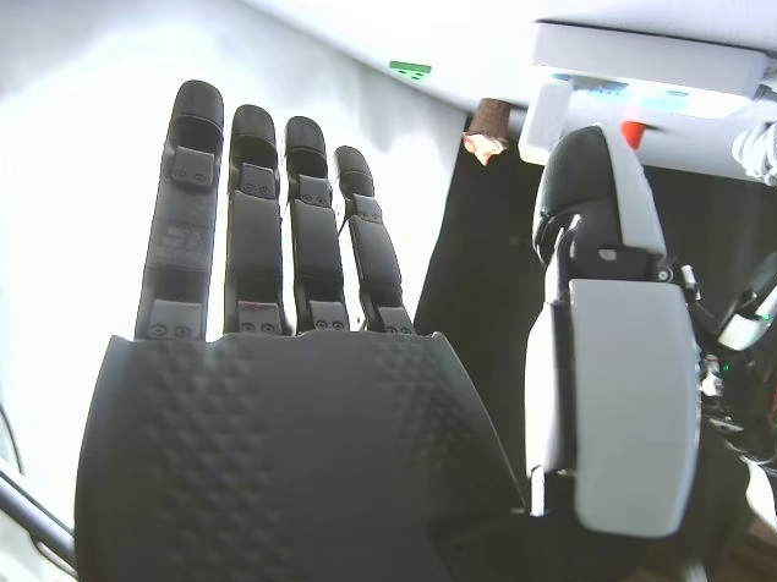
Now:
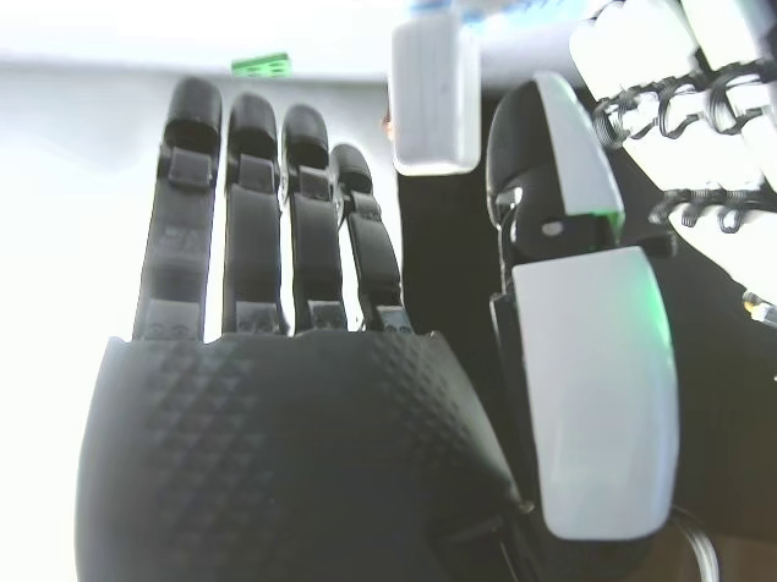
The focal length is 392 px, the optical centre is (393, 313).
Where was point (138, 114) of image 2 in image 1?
[314, 70]
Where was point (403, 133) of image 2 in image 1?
[530, 132]
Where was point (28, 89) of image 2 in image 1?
[260, 27]
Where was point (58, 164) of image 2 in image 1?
[257, 82]
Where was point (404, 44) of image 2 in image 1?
[543, 91]
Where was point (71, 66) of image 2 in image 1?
[289, 23]
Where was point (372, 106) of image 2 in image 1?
[450, 123]
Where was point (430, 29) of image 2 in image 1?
[557, 89]
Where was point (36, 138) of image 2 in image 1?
[252, 60]
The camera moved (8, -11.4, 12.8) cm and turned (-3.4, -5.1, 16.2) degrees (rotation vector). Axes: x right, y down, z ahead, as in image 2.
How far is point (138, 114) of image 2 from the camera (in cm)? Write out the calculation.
Same point in image 1: (314, 70)
Lens distortion: too large to triangulate
Depth ≈ 31.7 cm
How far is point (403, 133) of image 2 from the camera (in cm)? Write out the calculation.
Same point in image 1: (530, 132)
Lens distortion: small
Corrected for the turn = (530, 132) rotated by (3.4, 5.1, -16.2) degrees = (511, 59)
Disparity in x = 511 − 403 = 108 px
Pixels from centre = 511 − 393 = 118 px
Depth = (focal length × move right − pixels from centre × move ahead) ÷ disparity = (392 × 8 − 118 × 12.8) ÷ 108 = (3136 − 1510.4) ÷ 108 = 1625.6 ÷ 108 = 15.1 cm
